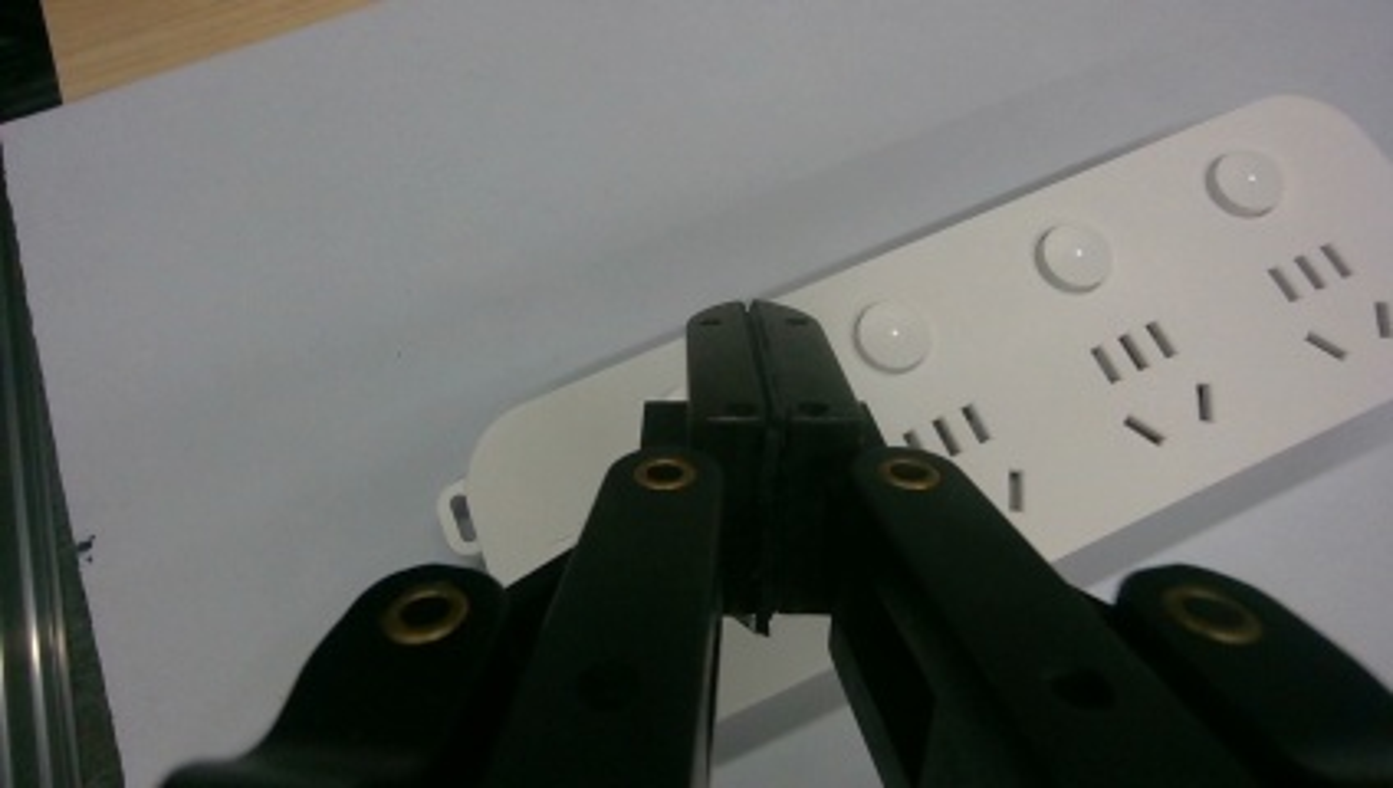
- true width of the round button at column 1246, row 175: 0.015 meters
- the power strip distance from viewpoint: 0.141 meters
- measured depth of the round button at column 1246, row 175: 0.150 meters
